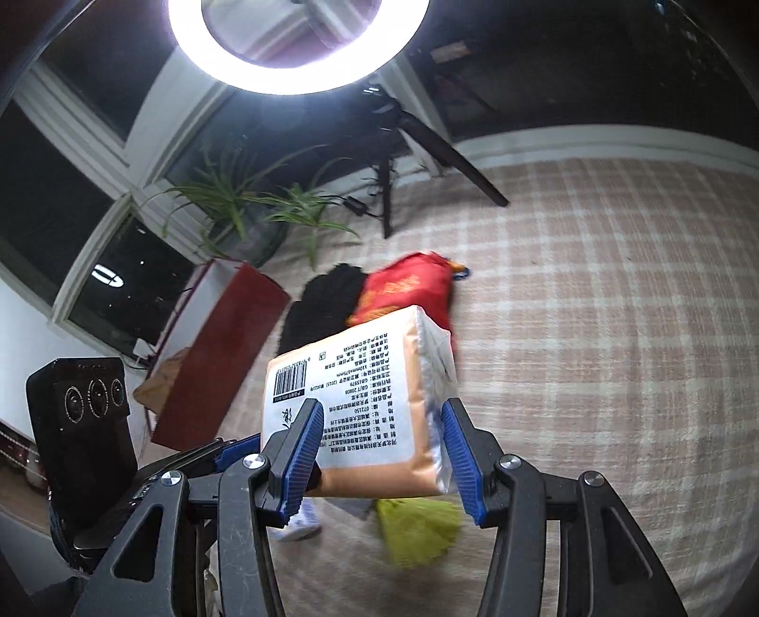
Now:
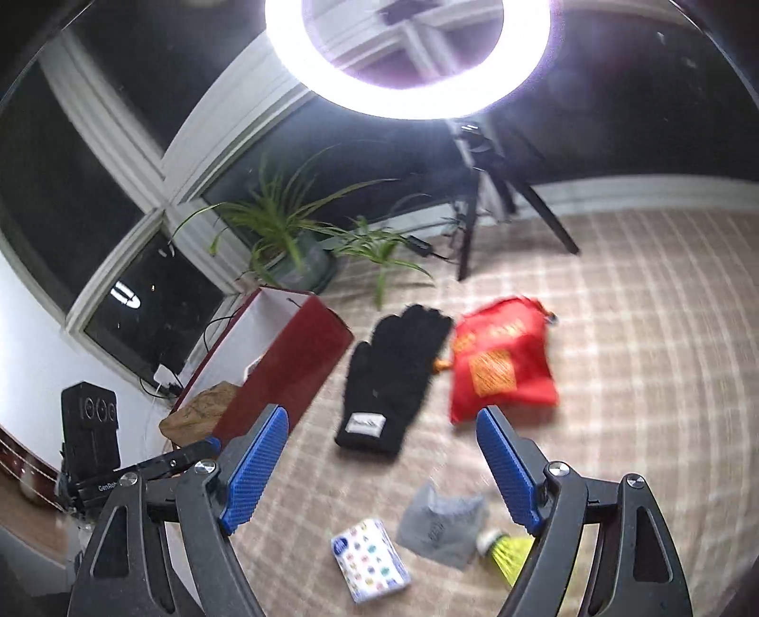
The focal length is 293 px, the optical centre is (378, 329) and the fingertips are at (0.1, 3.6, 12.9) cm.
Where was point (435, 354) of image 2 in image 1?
[350, 311]
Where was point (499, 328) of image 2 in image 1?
[394, 284]
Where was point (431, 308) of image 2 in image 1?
[355, 266]
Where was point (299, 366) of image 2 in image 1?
[240, 328]
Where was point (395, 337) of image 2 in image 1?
[318, 296]
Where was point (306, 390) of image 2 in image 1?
[248, 349]
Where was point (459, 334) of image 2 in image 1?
[364, 291]
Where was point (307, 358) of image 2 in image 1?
[247, 320]
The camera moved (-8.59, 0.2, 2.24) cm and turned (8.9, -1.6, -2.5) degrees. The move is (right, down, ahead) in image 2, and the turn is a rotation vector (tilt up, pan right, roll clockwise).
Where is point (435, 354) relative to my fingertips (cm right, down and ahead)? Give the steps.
Match in image 1: (350, 311)
Lens distortion: small
Corrected for the turn = (350, 311) rotated by (-8.9, 1.6, 2.5) degrees = (358, 356)
Parallax in x = 358 - 435 = -77 px
Pixels from centre = 358 - 378 = -20 px
Depth = (focal length * move right - pixels from centre * move ahead) / parallax = (293 * (-8.59) - (-20) * 2.24) / (-77) = (-2516.87 - (-44.8)) / (-77) = -2472.07 / (-77) = 32.1 cm
Right of the camera = (x - centre x) * depth / focal length = (435 - 378) * 32.1 / 293 = 6.2 cm
Down from the camera = (y - centre y) * depth / focal length = (354 - 329) * 32.1 / 293 = 2.7 cm
From the fingertips = (right, down, depth) - fingertips = (6.2, 2.7, 32.1) - (0.1, 3.6, 12.9) = (6.1, -0.9, 19.2) cm
Is that point where the fingertips would close? no
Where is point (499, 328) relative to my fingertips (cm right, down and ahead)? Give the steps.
Match in image 1: (394, 284)
Lens distortion: too large to triangulate
Depth: about 25.0 cm
Right of the camera: about 11.0 cm
Down from the camera: about -0.1 cm
From the fingertips = (right, down, depth) - fingertips = (11.0, -0.1, 25.0) - (0.1, 3.6, 12.9) = (10.9, -3.7, 12.1) cm
Is that point where the fingertips would close? no
